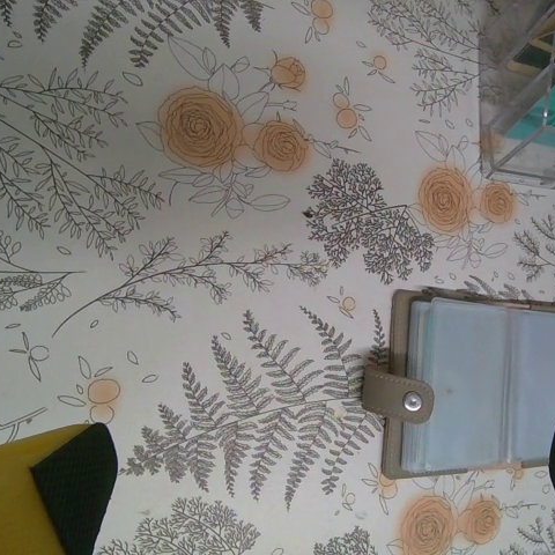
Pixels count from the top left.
> Distance from the jaw tips to the card holder located at <494, 387> along the approach axis? (Unit: meters)
Looks like 0.146 m.
> How far do the fingertips need to slide left or right to match up with the card holder located at <494, 387>? (Unit: meters)
That's 0.101 m right.
